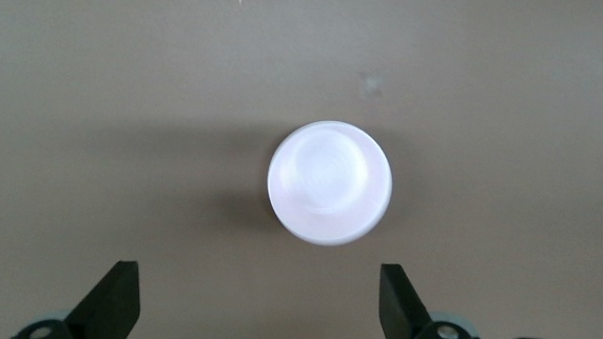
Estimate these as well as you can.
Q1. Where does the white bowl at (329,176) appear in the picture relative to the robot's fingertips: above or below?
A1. In the picture, the white bowl at (329,176) is above the robot's fingertips.

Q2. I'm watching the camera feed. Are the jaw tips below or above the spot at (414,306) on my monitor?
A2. In the photo, the jaw tips are above the spot at (414,306).

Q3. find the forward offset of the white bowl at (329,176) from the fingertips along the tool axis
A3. Close to 0.267 meters.

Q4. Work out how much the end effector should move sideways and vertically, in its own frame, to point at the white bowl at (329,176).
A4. Shift 0.055 meters right and 0.024 meters down.

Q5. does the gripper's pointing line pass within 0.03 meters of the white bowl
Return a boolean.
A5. False

